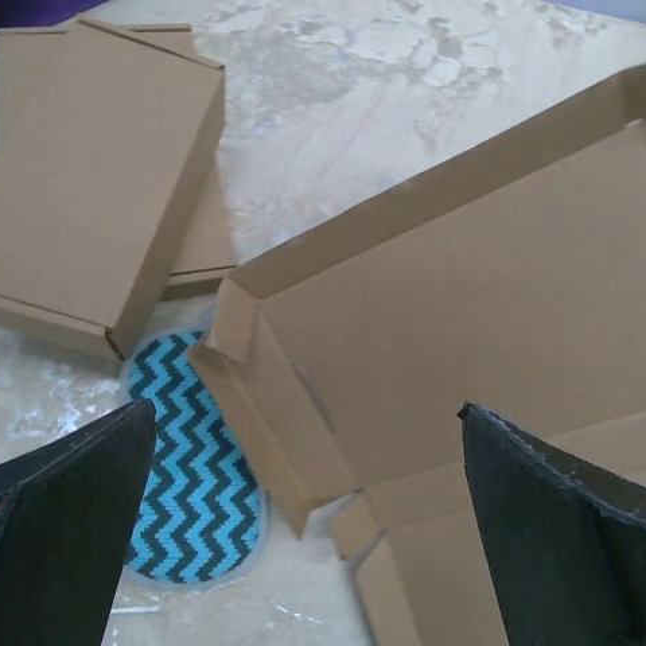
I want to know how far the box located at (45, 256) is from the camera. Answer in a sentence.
The range from the camera to the box located at (45, 256) is 25.6 cm.
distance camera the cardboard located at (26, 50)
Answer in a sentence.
Relative to the camera, the cardboard located at (26, 50) sits at a depth of 34.8 cm.
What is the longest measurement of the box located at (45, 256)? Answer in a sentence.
Measured end to end, the box located at (45, 256) is approximately 18.2 cm.
